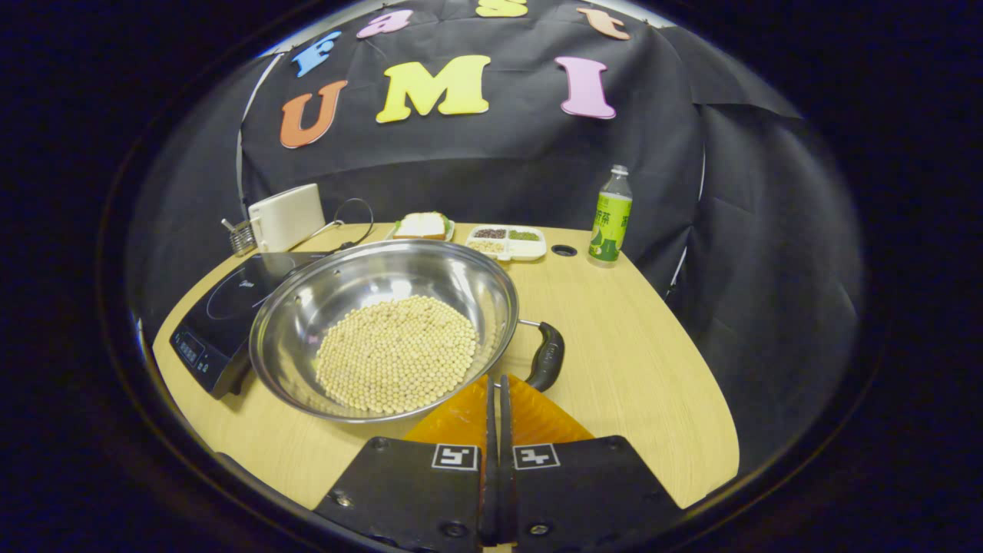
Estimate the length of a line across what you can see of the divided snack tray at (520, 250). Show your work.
Physical span ≈ 16.3 cm
Edge pixels: (466, 241), (546, 244)
Span in the image = √((546 − 466)² + (244 − 241)²) = 80 px
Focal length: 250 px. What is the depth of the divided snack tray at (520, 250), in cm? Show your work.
Distance from the camera = focal length × physical span ÷ span in the image = 250 × 16.3 ÷ 80 = 50.9 cm
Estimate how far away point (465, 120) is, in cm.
58.9
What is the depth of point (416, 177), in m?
0.68
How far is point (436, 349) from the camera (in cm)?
23.7
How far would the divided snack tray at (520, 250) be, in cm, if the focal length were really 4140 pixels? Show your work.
Distance from the camera = focal length × physical span ÷ span in the image = 4140 × 16.3 ÷ 80 = 843.5 cm
